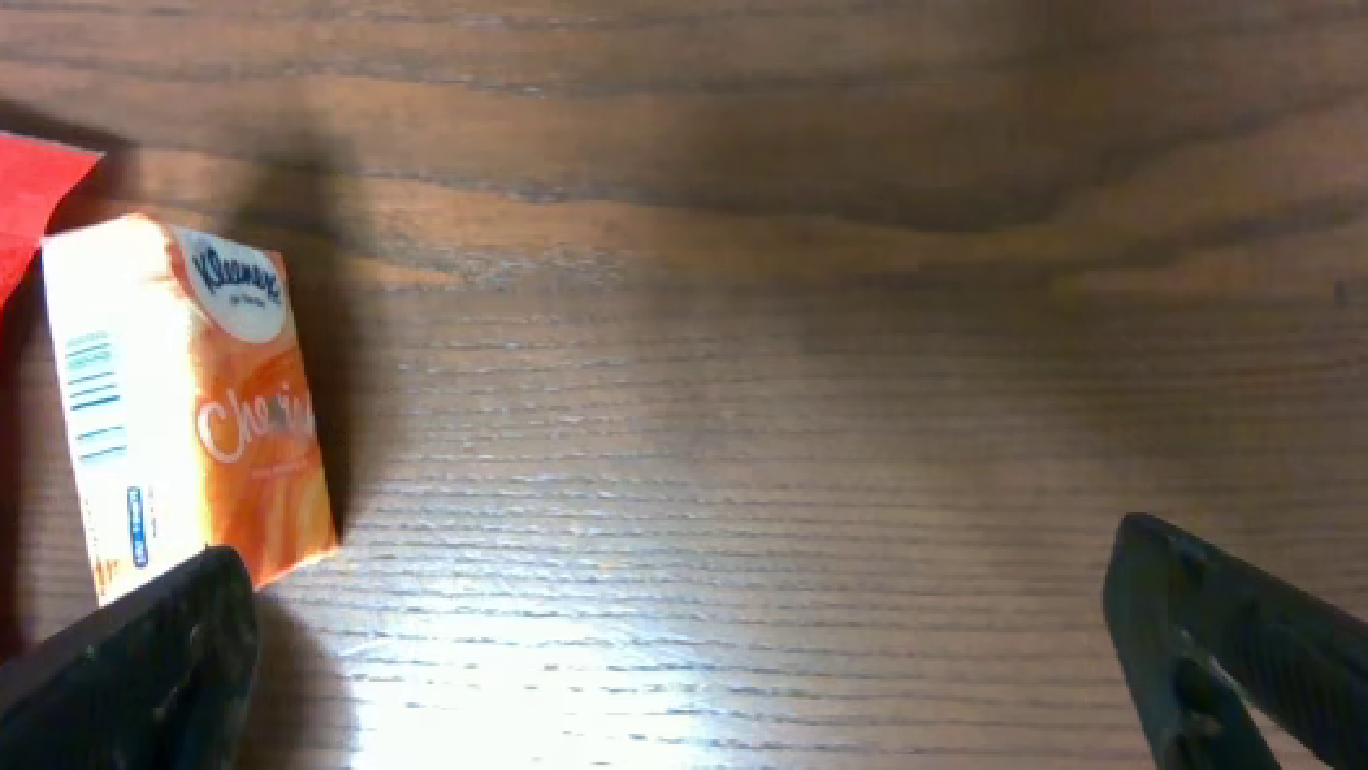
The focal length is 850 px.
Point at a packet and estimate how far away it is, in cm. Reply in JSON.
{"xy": [180, 368], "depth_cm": 15.4}
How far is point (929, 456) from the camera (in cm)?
19.1
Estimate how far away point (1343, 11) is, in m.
0.193
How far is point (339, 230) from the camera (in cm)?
20.6
